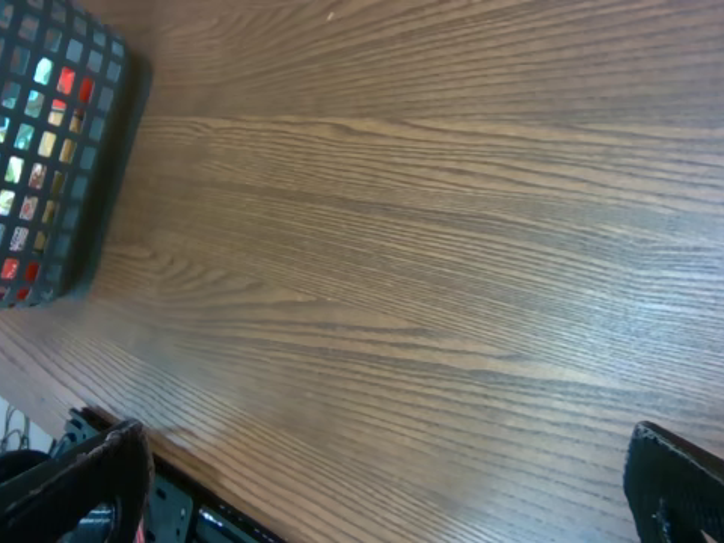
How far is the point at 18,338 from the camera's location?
2.405ft

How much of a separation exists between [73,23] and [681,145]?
606 mm

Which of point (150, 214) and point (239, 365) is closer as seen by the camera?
point (239, 365)

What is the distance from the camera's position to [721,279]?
271 mm

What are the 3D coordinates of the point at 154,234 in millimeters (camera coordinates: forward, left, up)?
(583, 242, 43)

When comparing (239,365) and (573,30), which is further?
(239,365)

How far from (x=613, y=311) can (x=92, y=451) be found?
0.981ft

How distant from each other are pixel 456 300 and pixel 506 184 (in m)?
0.093

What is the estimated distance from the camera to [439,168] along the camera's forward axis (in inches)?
15.17

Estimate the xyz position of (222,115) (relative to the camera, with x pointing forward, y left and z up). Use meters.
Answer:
(0.547, 0.154, 0.173)

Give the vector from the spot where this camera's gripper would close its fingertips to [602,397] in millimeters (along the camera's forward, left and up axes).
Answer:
(202, -146, -44)

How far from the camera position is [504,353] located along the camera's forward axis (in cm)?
33.5

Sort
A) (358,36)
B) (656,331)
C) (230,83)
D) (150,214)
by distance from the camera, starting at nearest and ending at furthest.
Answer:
1. (656,331)
2. (358,36)
3. (230,83)
4. (150,214)

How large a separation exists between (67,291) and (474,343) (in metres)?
0.525

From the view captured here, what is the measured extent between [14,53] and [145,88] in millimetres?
151

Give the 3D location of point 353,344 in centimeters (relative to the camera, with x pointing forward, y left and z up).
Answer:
(40.6, 0.6, -6.0)

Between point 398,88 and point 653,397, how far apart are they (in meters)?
0.306

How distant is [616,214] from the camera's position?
0.307m

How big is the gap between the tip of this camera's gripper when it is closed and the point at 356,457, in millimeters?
314

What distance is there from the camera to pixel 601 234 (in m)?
0.311

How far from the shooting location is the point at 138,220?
1.991 ft

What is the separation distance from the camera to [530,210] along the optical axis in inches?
13.37

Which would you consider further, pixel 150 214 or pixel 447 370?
pixel 150 214

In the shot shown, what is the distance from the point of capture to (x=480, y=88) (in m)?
0.375

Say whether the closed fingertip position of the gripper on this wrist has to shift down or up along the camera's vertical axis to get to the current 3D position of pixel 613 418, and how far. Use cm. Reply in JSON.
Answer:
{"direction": "down", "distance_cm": 5.6}

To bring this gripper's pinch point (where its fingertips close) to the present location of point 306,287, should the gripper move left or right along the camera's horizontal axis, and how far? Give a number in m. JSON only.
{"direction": "left", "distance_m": 0.053}

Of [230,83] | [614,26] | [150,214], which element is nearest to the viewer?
[614,26]
